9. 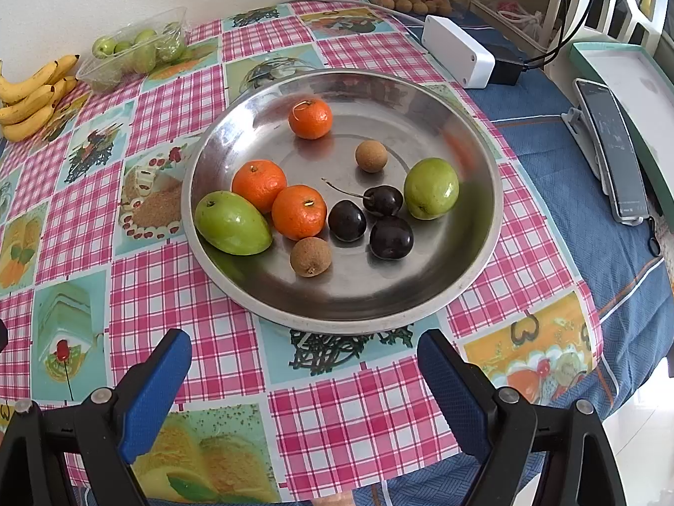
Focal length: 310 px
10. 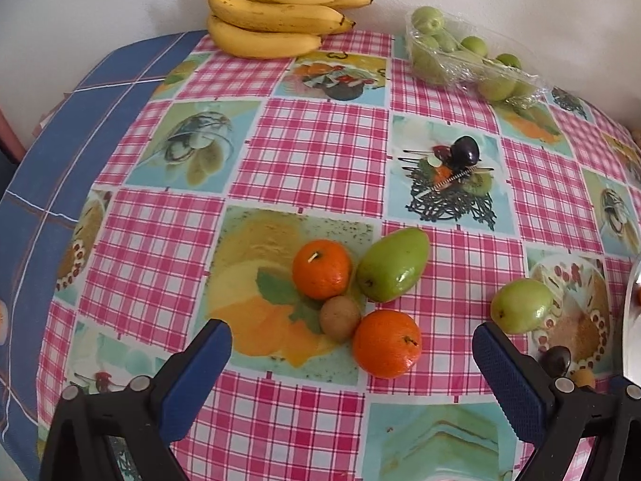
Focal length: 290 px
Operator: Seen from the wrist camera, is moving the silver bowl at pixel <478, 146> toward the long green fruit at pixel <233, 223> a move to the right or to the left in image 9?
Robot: left
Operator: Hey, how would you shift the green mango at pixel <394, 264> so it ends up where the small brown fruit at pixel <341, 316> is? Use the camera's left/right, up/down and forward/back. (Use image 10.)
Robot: 0.032 m left, then 0.030 m down, then 0.006 m back
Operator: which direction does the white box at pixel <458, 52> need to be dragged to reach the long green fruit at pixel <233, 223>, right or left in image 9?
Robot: left
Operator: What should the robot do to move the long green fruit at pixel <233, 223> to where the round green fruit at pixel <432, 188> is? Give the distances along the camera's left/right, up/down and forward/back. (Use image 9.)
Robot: 0.129 m right, then 0.024 m up, then 0.003 m forward
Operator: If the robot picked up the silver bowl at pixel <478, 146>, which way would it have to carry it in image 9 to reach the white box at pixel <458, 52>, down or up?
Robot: up
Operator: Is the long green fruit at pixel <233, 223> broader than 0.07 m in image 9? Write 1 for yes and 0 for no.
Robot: 0
